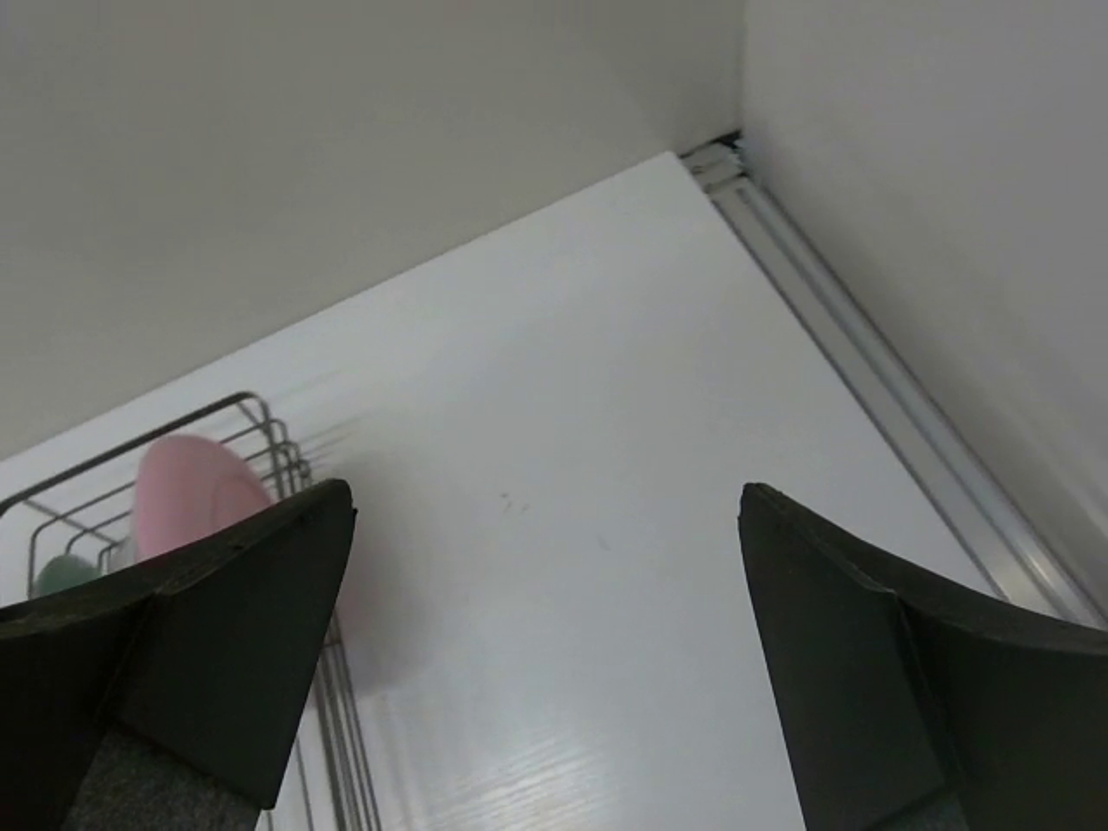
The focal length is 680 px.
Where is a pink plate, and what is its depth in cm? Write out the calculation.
Position in the image: (194, 489)
Edge pixels: (133, 508), (244, 462)
Size in pixels = √((244 - 133)² + (508 - 462)²) = 120 px
True size ≈ 8.0 cm
Distance = focal length · true size / size in pixels = 680 · 8.0 / 120 = 45.3 cm
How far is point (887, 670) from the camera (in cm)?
7.9
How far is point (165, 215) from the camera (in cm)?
56.5
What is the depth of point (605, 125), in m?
0.660
